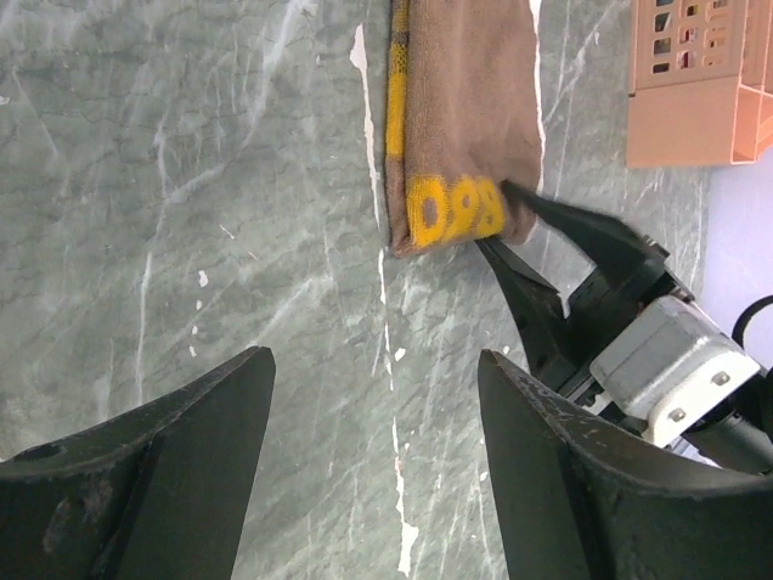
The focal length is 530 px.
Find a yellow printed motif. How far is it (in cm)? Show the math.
Pixel: (466, 207)
Edges: (456, 180), (456, 240)
Apparent size = 240 - 180 = 60 px
Real size: about 3.2 cm
Depth = focal length * real size / apparent size = 530 * 3.2 / 60 = 28.3 cm
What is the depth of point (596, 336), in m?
0.26
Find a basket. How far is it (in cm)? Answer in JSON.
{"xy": [723, 51], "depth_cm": 42.2}
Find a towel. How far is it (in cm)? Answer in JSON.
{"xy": [462, 124], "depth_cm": 29.4}
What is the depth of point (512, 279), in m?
0.30
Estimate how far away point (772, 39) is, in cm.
52.3
